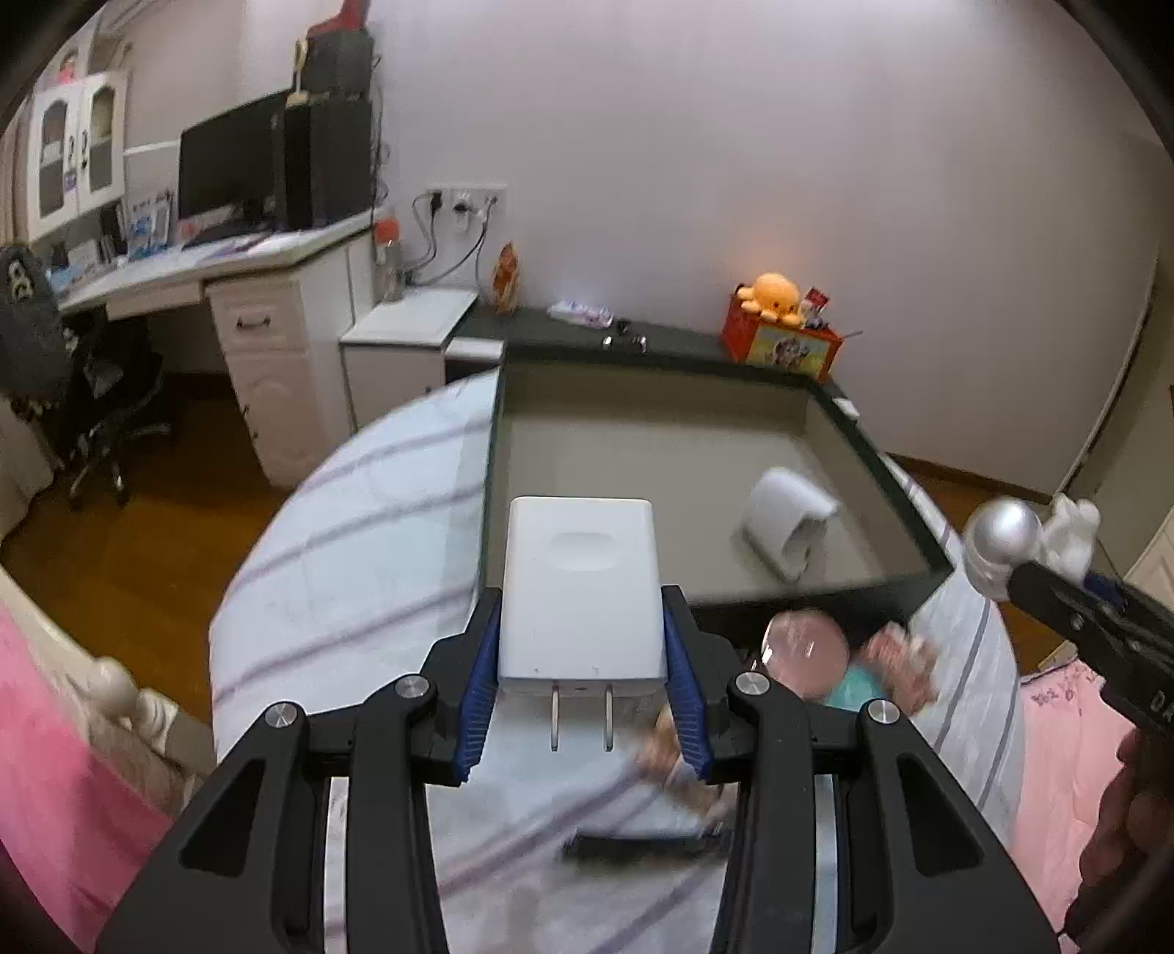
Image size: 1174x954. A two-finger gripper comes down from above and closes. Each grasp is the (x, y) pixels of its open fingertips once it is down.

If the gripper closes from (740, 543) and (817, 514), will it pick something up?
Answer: Yes

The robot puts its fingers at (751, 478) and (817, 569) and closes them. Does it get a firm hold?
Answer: Yes

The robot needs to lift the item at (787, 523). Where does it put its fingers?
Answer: [[748, 476], [809, 575]]

